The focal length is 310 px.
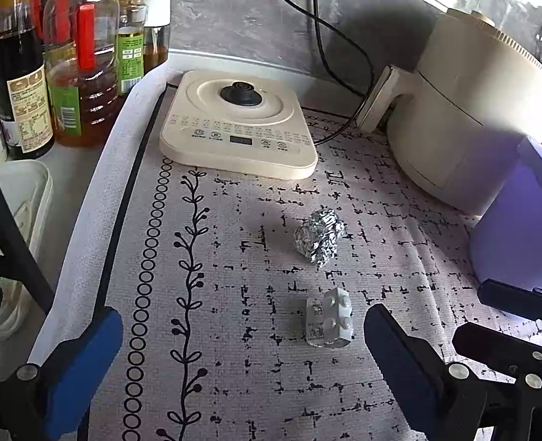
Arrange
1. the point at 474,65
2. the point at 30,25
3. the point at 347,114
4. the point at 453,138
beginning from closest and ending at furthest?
the point at 30,25 < the point at 474,65 < the point at 453,138 < the point at 347,114

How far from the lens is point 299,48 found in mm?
433

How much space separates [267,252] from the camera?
262 mm

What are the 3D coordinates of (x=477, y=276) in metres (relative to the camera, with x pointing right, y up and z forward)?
(0.261, -0.068, 0.318)

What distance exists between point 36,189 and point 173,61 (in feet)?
0.991

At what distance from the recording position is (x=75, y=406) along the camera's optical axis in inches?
2.46

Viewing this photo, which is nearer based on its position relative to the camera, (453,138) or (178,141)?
(178,141)

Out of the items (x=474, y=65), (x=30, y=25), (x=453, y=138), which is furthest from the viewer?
(x=453, y=138)

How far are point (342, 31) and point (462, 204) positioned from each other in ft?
1.042

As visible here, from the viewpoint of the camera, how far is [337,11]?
1.269ft

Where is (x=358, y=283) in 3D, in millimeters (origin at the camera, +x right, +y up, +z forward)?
(80, -56, 266)

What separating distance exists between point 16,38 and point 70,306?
0.800ft

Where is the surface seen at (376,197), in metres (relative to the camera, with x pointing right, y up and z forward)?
(0.130, 0.028, 0.362)

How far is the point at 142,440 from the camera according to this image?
0.138 metres

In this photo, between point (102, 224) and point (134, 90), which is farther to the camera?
point (134, 90)

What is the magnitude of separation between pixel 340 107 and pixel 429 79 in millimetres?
175

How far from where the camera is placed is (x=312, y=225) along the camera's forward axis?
0.249 metres

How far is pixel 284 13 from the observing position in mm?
386

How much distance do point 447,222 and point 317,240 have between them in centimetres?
24.7

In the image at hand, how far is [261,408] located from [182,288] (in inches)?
4.10

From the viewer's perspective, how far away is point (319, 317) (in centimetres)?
21.9

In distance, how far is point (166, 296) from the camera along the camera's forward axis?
210mm

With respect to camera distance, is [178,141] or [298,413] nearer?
[298,413]
